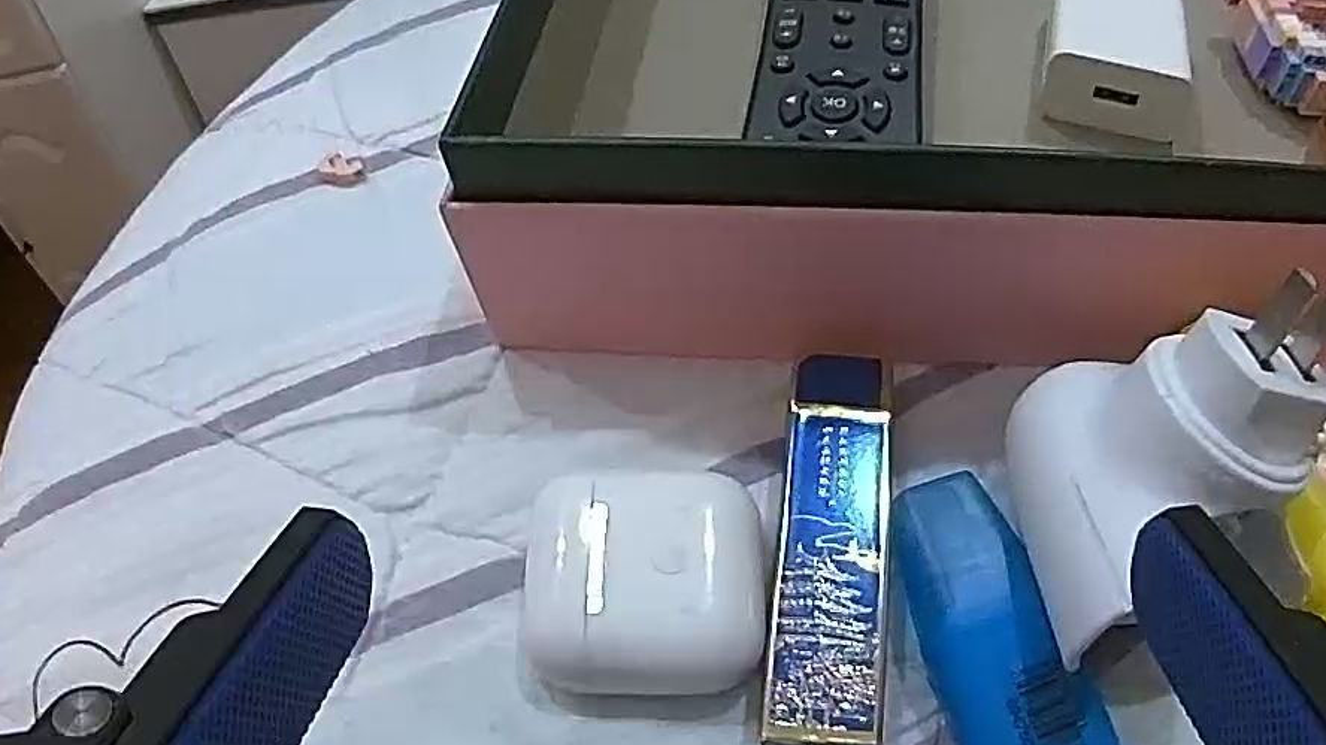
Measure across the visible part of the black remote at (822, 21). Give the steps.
Real span ≈ 4.2 cm
Edges: (767, 20), (922, 23)
Apparent span = sqrt((922 - 767)^2 + (23 - 20)^2) = 155 px
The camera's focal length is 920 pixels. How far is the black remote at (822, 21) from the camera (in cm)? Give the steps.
Depth = focal length * real span / apparent span = 920 * 4.2 / 155 = 24.9 cm
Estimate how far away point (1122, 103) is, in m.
0.224
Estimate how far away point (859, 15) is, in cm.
24.2
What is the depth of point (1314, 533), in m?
0.138
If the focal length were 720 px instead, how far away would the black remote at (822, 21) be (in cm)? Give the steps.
Depth = focal length * real span / apparent span = 720 * 4.2 / 155 = 19.5 cm
